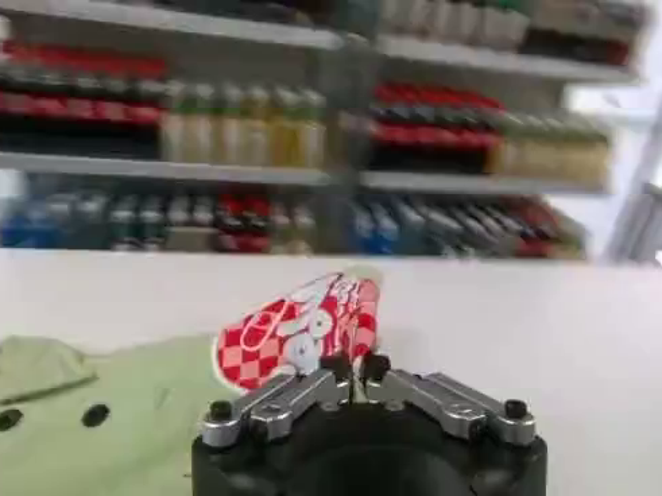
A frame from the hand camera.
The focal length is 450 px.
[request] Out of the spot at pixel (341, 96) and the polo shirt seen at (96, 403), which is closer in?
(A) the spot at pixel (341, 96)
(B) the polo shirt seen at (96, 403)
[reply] B
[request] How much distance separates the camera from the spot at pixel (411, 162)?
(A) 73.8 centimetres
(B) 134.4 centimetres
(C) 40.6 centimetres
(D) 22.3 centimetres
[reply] B
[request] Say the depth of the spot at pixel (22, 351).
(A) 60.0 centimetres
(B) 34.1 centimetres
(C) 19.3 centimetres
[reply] B
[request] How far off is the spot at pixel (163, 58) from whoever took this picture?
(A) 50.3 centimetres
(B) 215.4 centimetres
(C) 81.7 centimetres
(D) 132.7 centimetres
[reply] D
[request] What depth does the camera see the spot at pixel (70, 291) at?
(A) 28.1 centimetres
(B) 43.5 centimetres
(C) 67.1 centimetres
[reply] B
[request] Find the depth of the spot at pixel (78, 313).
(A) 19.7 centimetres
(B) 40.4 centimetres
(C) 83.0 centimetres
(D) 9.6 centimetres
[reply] B
